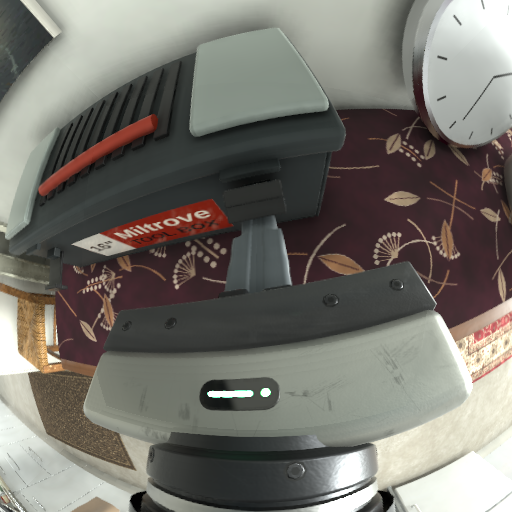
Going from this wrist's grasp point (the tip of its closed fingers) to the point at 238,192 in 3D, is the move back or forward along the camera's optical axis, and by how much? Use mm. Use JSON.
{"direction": "back", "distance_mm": 22}

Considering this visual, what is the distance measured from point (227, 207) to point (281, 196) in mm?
33

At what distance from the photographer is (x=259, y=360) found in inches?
1.93

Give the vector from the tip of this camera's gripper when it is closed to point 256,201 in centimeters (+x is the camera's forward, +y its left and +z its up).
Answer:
(-2.2, 0.3, 1.0)

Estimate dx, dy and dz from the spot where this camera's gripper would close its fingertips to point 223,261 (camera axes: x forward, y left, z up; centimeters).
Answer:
(11.3, 4.2, -2.9)

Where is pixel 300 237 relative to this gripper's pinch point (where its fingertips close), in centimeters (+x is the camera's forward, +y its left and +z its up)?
(10.3, -4.9, -0.1)

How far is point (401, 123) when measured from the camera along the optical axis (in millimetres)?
263

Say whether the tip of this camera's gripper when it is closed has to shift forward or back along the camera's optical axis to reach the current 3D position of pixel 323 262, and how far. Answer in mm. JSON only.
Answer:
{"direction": "forward", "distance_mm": 92}

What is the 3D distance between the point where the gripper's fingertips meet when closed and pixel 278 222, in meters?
0.11

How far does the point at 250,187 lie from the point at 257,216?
0.71 inches

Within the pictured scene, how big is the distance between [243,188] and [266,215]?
0.84 inches

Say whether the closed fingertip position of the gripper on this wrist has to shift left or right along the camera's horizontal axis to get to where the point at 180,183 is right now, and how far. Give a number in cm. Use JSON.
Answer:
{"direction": "left", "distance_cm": 5.7}

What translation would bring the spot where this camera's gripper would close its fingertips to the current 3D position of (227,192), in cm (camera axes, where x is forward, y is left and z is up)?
(-2.2, 2.0, 1.5)

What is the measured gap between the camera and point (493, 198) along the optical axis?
0.21 m

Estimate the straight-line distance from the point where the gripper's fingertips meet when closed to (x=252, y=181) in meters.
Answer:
0.04

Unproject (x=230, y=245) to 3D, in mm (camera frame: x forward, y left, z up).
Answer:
(267, 31, 13)

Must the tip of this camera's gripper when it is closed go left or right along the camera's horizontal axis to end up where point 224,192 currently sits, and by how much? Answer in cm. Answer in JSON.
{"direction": "left", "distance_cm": 2.2}

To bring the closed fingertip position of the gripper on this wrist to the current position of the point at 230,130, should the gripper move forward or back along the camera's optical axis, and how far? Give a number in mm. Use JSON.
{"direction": "back", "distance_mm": 27}

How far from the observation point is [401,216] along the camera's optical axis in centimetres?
23.6

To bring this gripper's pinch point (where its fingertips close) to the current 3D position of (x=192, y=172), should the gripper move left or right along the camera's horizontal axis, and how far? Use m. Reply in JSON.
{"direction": "left", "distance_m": 0.045}
